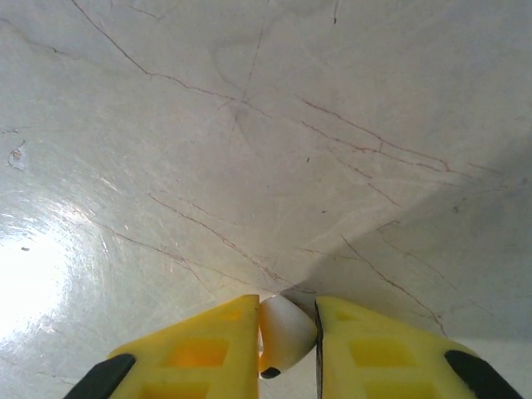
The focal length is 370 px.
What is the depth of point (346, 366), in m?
0.06
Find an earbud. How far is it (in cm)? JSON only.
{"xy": [285, 341], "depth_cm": 8.6}
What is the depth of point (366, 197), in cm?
7.6
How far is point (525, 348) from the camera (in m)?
0.08
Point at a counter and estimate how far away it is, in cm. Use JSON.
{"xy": [270, 92], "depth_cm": 7.4}
